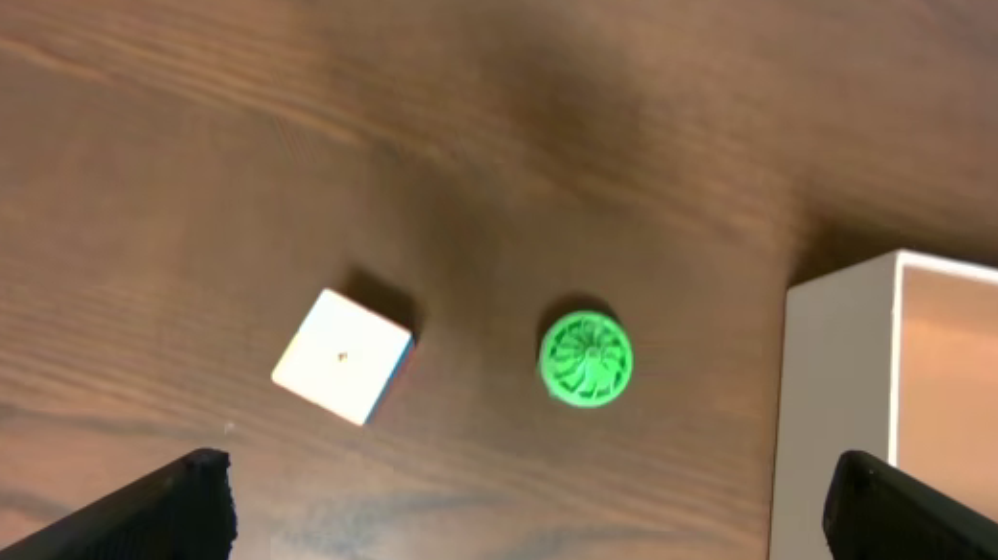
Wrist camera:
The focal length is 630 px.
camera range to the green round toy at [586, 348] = 34 centimeters
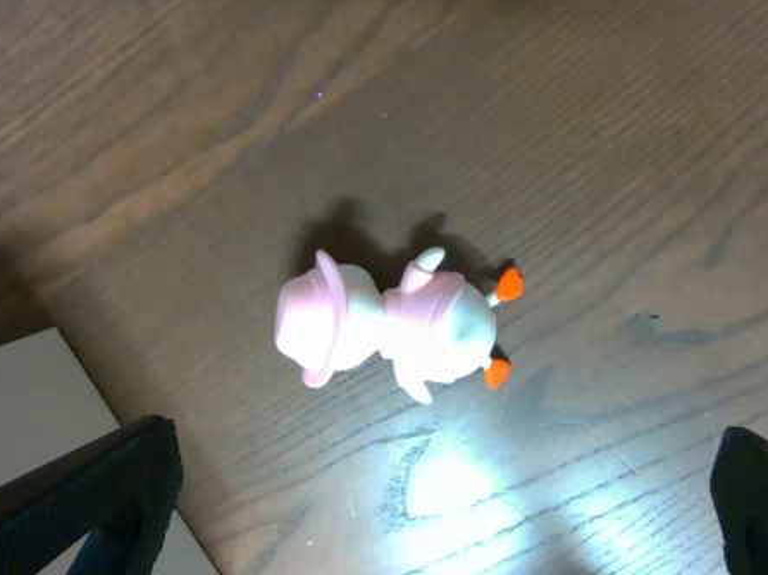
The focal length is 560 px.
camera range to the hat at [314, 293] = 26 centimeters
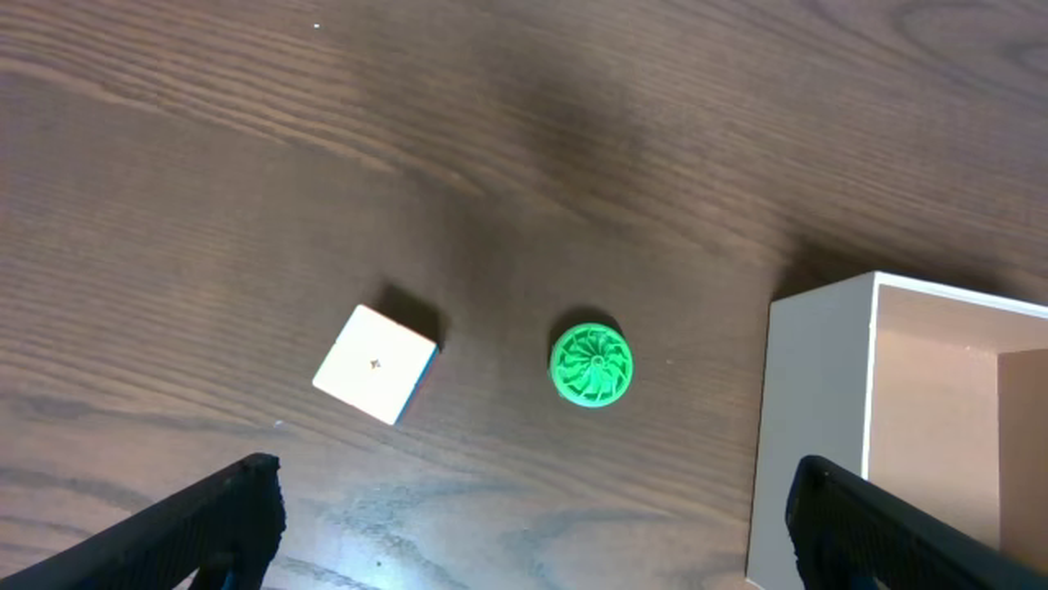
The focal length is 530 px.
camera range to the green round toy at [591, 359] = 33 centimeters
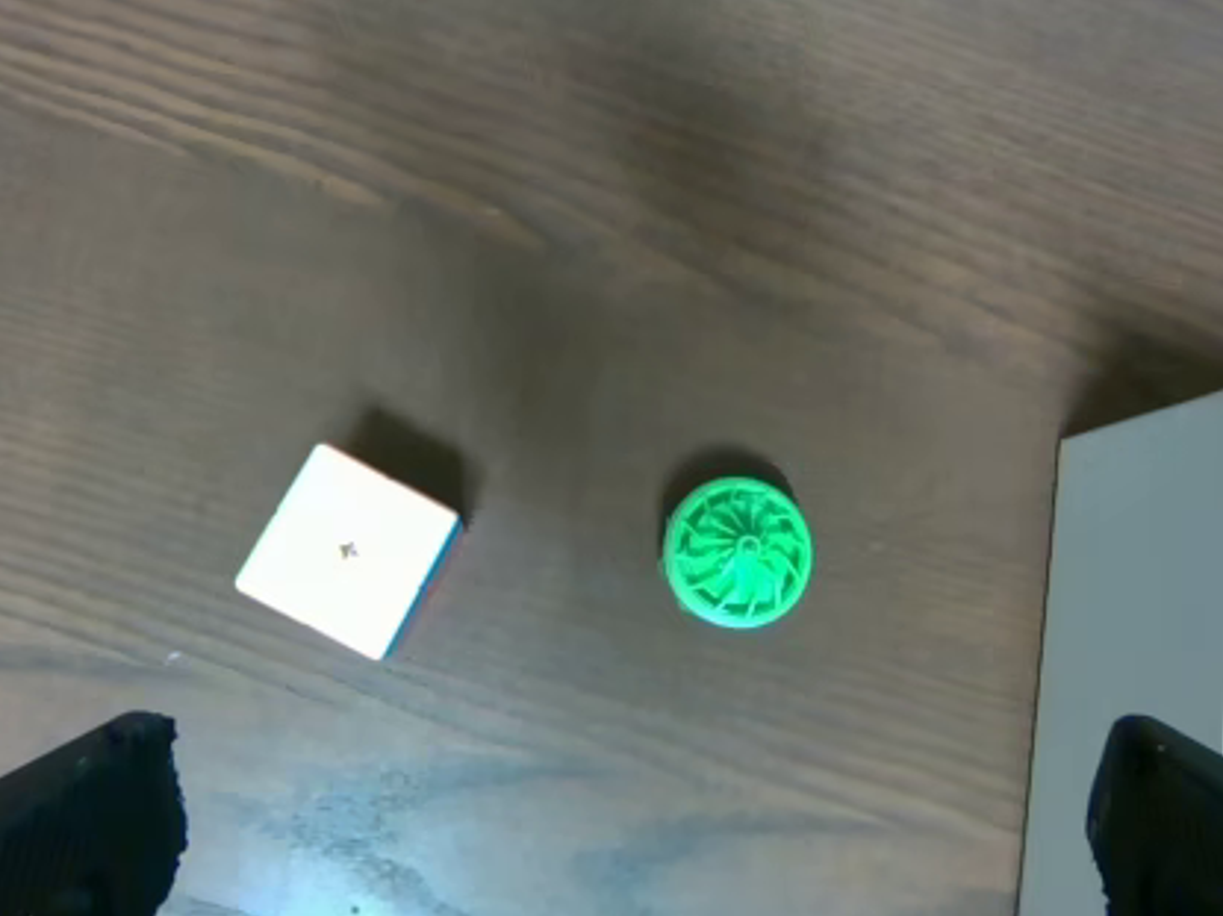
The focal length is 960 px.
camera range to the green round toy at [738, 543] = 33 centimeters
